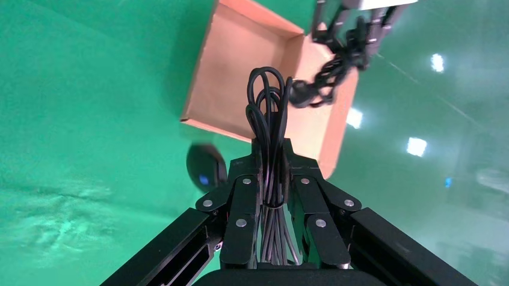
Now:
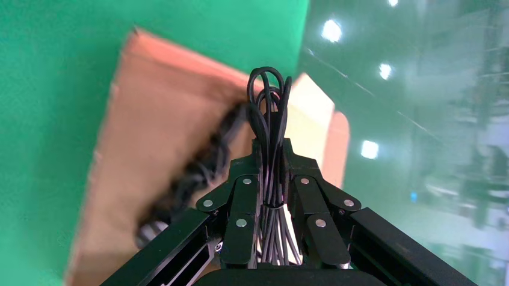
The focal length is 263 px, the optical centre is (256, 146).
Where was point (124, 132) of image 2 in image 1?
[209, 47]
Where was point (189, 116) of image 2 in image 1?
[244, 43]
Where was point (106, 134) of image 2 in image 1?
[200, 47]
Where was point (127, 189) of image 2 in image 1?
[210, 81]
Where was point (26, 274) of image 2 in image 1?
[162, 115]
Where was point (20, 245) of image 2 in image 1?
[160, 99]
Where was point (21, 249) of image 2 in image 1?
[160, 101]
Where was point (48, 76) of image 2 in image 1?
[175, 12]
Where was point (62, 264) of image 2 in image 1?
[177, 115]
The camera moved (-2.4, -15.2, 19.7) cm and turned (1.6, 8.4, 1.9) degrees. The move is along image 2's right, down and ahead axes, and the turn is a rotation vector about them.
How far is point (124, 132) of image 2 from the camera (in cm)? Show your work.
In image 1: (209, 47)
Lens distortion: small
Without the rotation = (209, 47) rotated by (-1.6, -8.4, -1.9) degrees = (165, 54)
Parallax in y = 54 - 132 = -78 px
Pixels from centre = 54 - 146 = -92 px
Depth = (focal length * move down - pixels from centre * move ahead) / parallax = (263 * (-15.2) - (-92) * 19.7) / (-78) = (-3997.6 - (-1812.4)) / (-78) = -2185.2 / (-78) = 28.0 cm
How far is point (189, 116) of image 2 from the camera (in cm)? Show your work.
In image 1: (244, 43)
Lens distortion: small
Without the rotation = (244, 43) rotated by (-1.6, -8.4, -1.9) degrees = (202, 51)
Parallax in y = 51 - 116 = -65 px
Pixels from centre = 51 - 146 = -95 px
Depth = (focal length * move down - pixels from centre * move ahead) / parallax = (263 * (-15.2) - (-95) * 19.7) / (-65) = (-3997.6 - (-1871.5)) / (-65) = -2126.1 / (-65) = 32.7 cm
